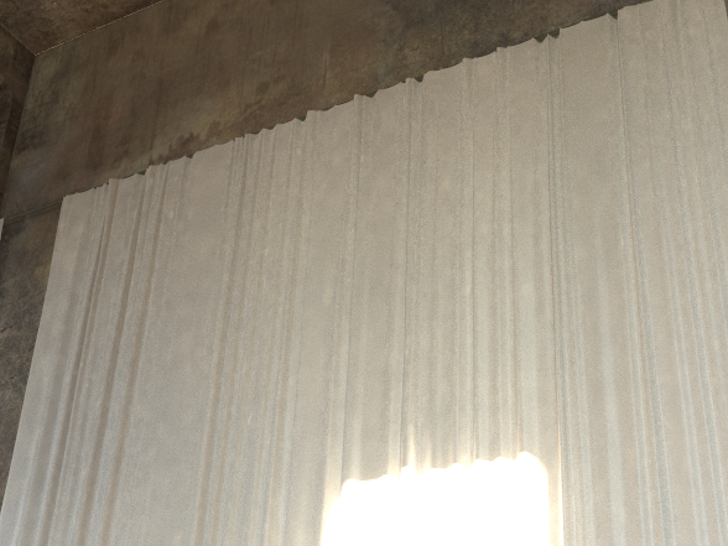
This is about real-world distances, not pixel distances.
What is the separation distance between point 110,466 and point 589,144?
545 cm

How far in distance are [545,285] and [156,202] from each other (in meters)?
4.98

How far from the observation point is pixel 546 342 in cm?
886

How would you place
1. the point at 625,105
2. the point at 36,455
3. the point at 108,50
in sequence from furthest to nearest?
1. the point at 108,50
2. the point at 36,455
3. the point at 625,105

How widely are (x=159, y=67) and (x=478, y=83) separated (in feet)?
15.8

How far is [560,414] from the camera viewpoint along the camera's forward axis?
8.38 metres

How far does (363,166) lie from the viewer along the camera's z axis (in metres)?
10.9

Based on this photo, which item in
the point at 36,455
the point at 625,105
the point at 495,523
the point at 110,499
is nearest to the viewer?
the point at 495,523

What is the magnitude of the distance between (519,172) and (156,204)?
4.36m

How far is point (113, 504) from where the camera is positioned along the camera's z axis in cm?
1038

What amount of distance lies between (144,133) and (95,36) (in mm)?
2303

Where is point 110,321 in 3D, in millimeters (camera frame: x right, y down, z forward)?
(-2690, 522, 11643)

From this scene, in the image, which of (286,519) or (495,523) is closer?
(495,523)

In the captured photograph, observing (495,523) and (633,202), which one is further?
(633,202)

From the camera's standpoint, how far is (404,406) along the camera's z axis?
9.15 meters

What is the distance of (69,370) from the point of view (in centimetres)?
1156

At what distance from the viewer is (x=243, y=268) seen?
11020 millimetres

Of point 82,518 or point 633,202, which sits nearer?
point 633,202

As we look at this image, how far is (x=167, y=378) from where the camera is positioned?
10822 mm

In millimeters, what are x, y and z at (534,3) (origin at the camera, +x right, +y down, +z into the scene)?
(1680, -2634, 11051)

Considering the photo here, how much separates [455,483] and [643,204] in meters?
2.78

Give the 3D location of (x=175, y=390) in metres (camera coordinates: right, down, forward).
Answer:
(-1.86, 1.16, 10.68)

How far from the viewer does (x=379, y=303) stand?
9940 millimetres
